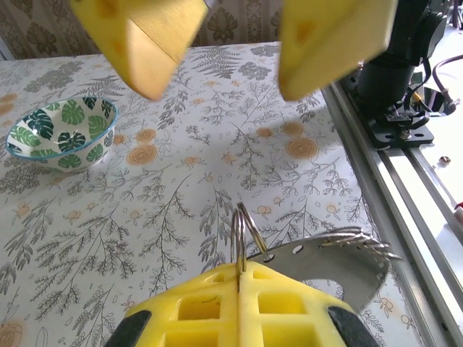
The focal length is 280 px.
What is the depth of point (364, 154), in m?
0.340
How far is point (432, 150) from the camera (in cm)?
33.1
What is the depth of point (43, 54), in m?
0.676
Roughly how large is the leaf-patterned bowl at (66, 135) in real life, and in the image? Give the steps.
Physical size: about 11.9 cm
Edge pixels: (8, 134), (113, 134)
Size in pixels = 113 - 8 = 105 px
